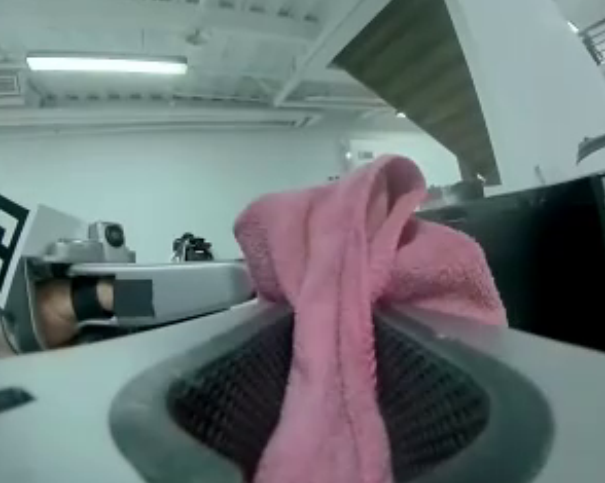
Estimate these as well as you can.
- Need depth of the spot at 342,278 from the camera.
(A) 11 cm
(B) 5 cm
- A
- How much distance separates the camera from the pink cloth at pixel 336,249?
(A) 11 cm
(B) 3 cm
(C) 6 cm
- A
- I need the actual distance from the pink cloth at pixel 336,249 to the spot at 488,124, not the on-screen one.
(A) 173 cm
(B) 324 cm
- A
- What depth does the camera see the spot at 196,35 at?
(A) 177 cm
(B) 367 cm
(C) 763 cm
(D) 1585 cm
- A
- Compute the depth of the spot at 194,218 in camera coordinates.
(A) 350 cm
(B) 228 cm
(C) 539 cm
- A
- Depth-wise, which is further back, the spot at 143,140 or the spot at 488,124?
(A) the spot at 488,124
(B) the spot at 143,140
- B
- How far off is the spot at 437,42 from whoever took this picture?
(A) 27 cm
(B) 215 cm
(C) 107 cm
(D) 54 cm
- B
- How far away from the viewer does the spot at 342,9 sit?
(A) 305 cm
(B) 187 cm
- B
